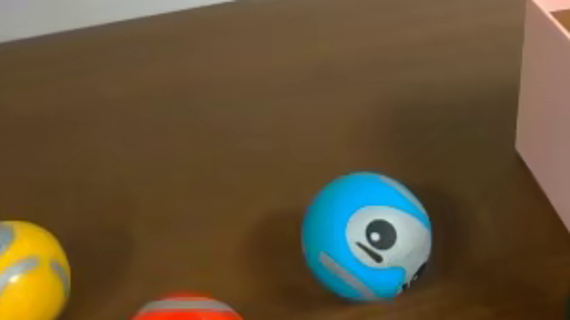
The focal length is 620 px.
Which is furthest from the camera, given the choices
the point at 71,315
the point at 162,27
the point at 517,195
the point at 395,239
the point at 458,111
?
the point at 162,27

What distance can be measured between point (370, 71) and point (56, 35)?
326mm

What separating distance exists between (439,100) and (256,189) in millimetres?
144

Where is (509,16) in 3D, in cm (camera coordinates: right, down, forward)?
(18.4, -11.8, 50.1)

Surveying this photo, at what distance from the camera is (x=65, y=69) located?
0.537m

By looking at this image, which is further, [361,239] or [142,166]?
[142,166]

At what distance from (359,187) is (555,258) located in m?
0.108

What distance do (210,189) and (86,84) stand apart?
190 mm

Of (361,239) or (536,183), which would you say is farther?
(536,183)

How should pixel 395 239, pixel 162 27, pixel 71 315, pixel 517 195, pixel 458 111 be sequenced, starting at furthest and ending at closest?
pixel 162 27 → pixel 458 111 → pixel 517 195 → pixel 71 315 → pixel 395 239

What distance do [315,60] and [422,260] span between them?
24.8cm

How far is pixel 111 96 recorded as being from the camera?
491 mm

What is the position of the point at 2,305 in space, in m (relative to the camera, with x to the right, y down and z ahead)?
(-0.125, 0.064, 0.280)

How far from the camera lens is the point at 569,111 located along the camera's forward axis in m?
0.295

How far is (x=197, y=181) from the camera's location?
0.394 m

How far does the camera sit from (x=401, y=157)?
0.385 m

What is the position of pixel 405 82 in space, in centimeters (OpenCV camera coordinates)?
(8.7, -5.7, 44.8)

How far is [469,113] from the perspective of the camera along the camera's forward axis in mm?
409

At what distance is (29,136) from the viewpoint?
462 millimetres

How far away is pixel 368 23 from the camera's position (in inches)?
20.70

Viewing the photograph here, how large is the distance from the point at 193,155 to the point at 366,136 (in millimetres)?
116

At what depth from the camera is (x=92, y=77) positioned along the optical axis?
0.521 metres

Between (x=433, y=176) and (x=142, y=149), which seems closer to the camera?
(x=433, y=176)
